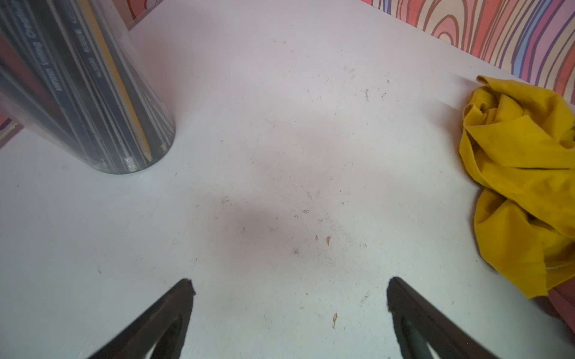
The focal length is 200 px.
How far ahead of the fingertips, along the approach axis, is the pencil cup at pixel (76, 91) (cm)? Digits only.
6.6
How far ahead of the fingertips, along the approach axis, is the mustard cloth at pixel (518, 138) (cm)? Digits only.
13.4
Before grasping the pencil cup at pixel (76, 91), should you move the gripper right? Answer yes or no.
No
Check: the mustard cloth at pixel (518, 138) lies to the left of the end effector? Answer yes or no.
No
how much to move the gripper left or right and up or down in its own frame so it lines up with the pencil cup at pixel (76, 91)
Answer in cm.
12.3 to the left, then 7.6 up
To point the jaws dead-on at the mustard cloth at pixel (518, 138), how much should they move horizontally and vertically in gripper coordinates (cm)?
23.6 to the right, then 2.8 up
